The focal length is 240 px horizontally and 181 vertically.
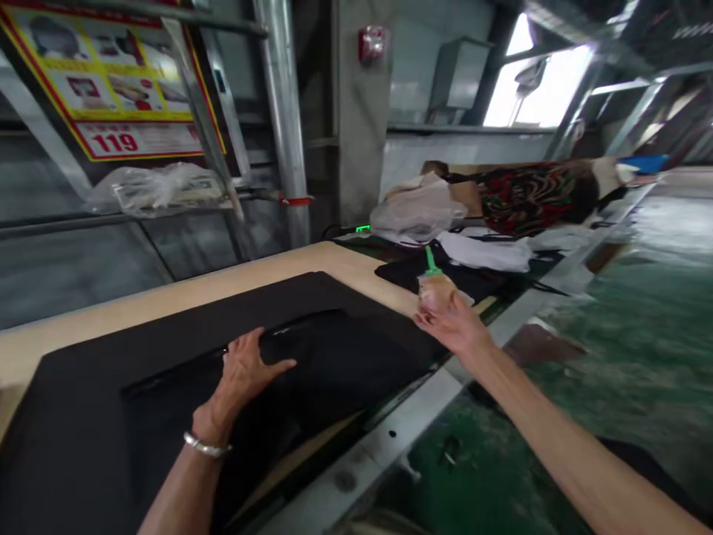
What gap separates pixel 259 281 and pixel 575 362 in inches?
55.87

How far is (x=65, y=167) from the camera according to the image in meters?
0.656

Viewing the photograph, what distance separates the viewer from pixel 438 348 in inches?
17.26

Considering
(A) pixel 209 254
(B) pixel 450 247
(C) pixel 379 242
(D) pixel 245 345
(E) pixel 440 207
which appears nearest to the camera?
(D) pixel 245 345

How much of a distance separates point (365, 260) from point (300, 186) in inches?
22.73

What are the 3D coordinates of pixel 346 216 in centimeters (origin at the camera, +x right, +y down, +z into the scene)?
(-5.7, -35.2, 124.2)

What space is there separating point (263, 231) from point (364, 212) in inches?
31.70

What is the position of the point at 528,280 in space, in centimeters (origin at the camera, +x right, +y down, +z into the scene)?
(41.4, 4.2, 67.8)

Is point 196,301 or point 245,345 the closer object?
point 245,345

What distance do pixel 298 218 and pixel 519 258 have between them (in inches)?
33.36

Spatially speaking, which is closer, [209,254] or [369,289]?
[369,289]

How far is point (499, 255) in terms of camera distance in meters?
0.693

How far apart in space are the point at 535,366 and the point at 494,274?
2.761 feet

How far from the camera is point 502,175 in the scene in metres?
0.825

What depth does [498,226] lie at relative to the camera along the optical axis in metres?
0.896

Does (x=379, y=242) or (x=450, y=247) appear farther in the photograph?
(x=379, y=242)

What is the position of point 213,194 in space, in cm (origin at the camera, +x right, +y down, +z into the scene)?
(-43.6, -29.9, 66.0)

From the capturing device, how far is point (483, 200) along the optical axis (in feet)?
2.831

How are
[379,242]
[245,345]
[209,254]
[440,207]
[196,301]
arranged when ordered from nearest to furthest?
[245,345] → [196,301] → [440,207] → [379,242] → [209,254]

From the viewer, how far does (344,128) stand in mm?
979

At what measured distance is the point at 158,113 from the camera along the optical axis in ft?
2.500

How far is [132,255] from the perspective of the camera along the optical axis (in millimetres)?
1063

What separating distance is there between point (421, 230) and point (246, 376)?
0.854 m
